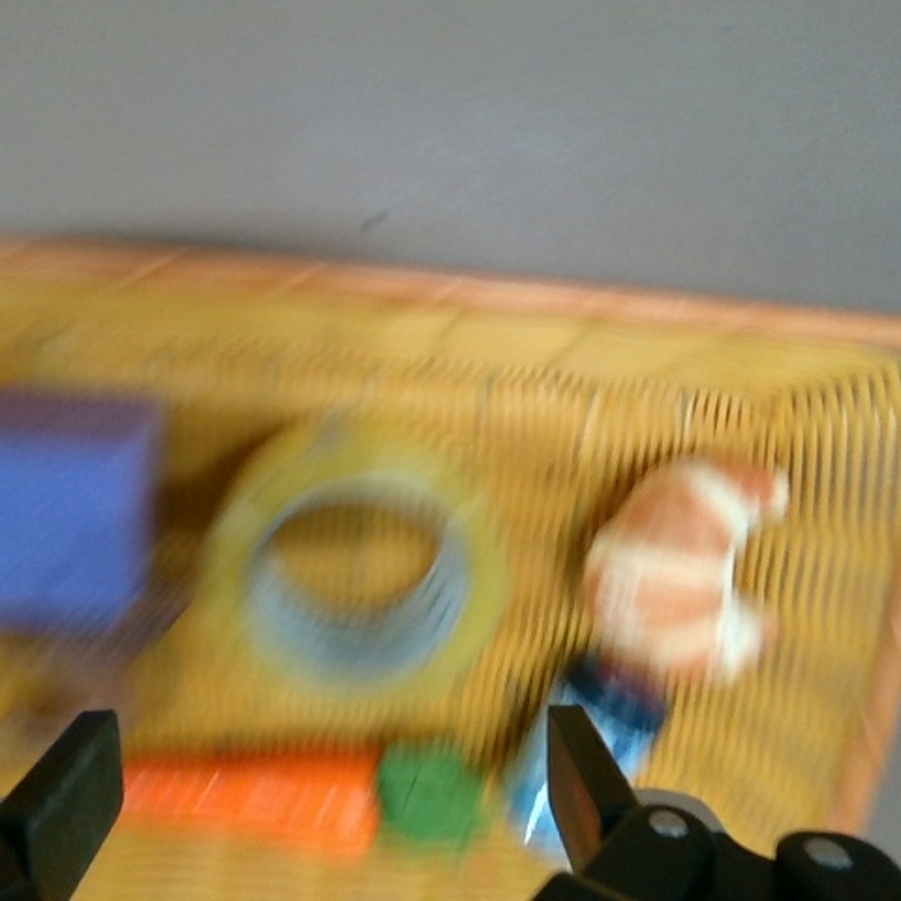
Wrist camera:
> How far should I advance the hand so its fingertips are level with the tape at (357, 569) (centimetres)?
The tape at (357, 569): 14.9 centimetres.
